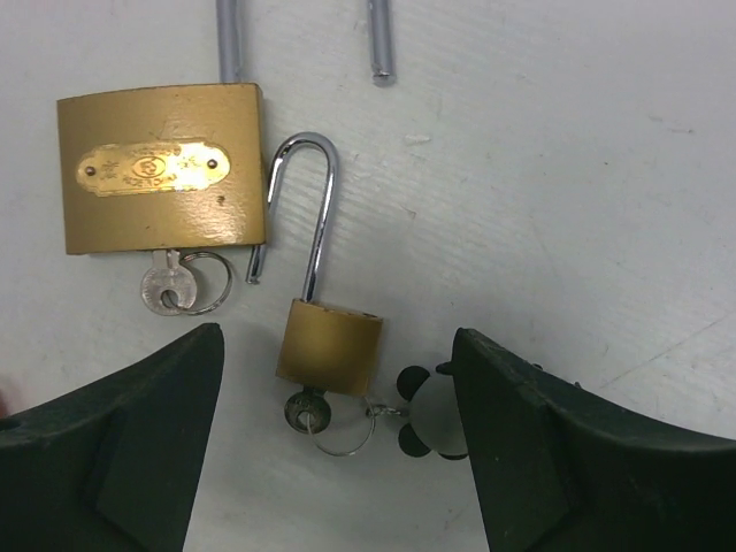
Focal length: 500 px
Q: what is distance of the surface at [189, 415] to the camera
Answer in cm. Number only.
A: 11.6
Q: Compute the norm of the vector from the surface at [593, 206] to the surface at [706, 206]. Answer in cm. Number only.
A: 3.7
Q: Find the distance between the surface at [84, 344] and the camera. Answer in cm. Number only.
A: 17.0
Q: Please report the distance between the lens and the surface at [706, 206]. Answer in cm. Number only.
A: 16.7
Q: What's the depth to the surface at [695, 351]? Answer in cm. Number only.
A: 17.0
Q: How far does the surface at [84, 344] sit from the surface at [189, 415]? Answer in cm. Number only.
A: 7.9
Q: Not the pixel distance, the real one: how far is the surface at [434, 219] from the surface at [437, 238]? Answer in cm. Number only.
A: 0.7
Q: Tell me the distance from the viewpoint to the surface at [593, 206]. Answer in cm. Number only.
A: 16.7
